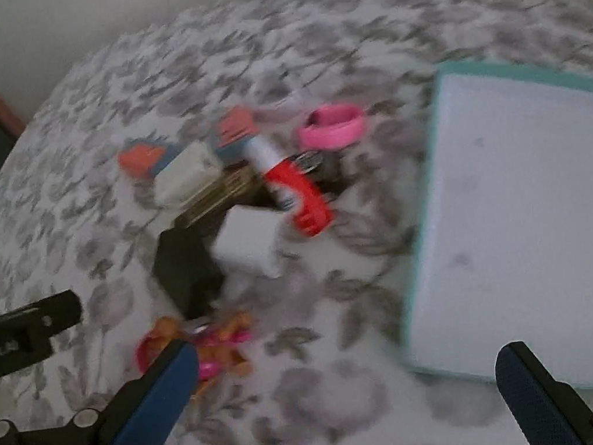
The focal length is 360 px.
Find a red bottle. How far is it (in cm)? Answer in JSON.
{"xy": [297, 195], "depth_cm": 22.2}
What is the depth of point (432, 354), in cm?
18.9
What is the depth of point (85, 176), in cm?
35.5
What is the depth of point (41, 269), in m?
0.304
